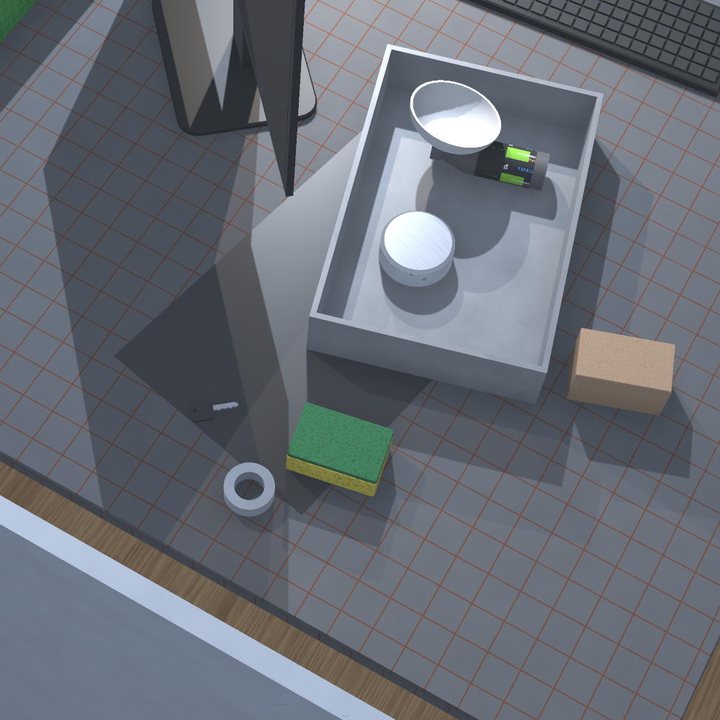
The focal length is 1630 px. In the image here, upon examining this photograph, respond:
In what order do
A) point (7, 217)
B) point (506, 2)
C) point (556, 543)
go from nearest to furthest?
point (556, 543) < point (7, 217) < point (506, 2)

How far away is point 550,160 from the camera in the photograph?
1940 mm

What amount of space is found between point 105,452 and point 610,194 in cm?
67.0

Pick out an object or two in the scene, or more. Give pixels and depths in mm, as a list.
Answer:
- box [621, 371]: 1751 mm

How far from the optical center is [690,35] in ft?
6.659

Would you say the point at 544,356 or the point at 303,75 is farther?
the point at 303,75

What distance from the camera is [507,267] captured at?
1.867 m

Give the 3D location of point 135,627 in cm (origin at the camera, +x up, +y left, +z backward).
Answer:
(-21.5, 18.0, -130.7)

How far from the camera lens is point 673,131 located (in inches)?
77.86

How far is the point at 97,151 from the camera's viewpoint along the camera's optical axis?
1906 mm

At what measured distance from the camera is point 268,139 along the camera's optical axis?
193.1 centimetres

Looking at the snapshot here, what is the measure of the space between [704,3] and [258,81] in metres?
0.635

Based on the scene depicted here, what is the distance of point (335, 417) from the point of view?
172.1cm

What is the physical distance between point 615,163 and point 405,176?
0.842ft

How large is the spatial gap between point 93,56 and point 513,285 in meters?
0.584

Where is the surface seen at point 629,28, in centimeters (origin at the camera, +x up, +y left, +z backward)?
(41.3, -33.6, -202.5)

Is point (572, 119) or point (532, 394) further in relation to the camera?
point (572, 119)

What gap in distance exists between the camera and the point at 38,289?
1815 millimetres
